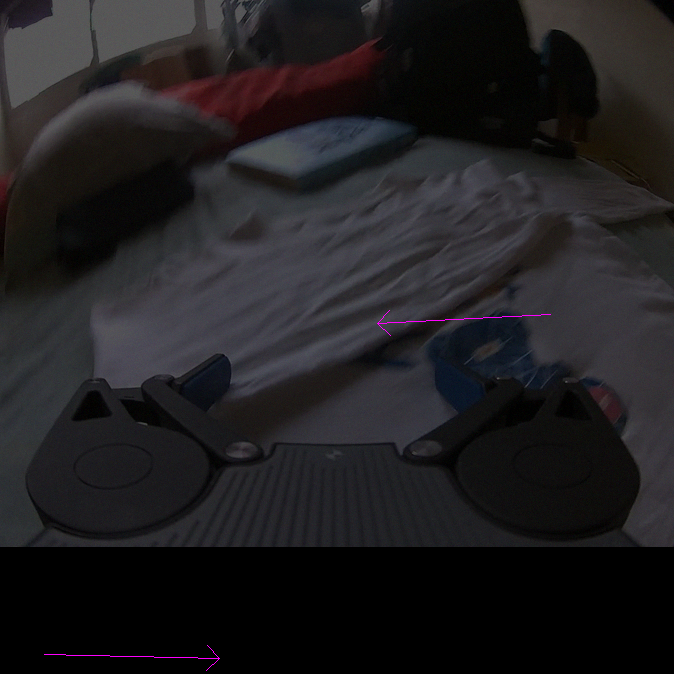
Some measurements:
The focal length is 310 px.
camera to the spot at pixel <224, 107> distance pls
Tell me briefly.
Roughly 578 mm from the viewpoint.
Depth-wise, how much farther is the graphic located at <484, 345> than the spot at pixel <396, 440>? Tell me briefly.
It's 35 mm deeper.
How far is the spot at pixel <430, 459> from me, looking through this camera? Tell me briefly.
Maybe 55 mm.
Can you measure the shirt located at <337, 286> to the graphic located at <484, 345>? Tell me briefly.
~104 mm
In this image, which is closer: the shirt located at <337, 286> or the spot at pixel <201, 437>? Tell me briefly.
The spot at pixel <201, 437> is nearer.
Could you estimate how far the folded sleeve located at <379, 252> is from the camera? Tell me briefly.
That's 241 mm.
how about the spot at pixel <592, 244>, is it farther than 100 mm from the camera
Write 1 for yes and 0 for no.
1
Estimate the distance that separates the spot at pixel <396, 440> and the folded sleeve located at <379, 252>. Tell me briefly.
It comes to 148 mm.
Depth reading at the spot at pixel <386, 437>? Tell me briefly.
Maybe 130 mm.
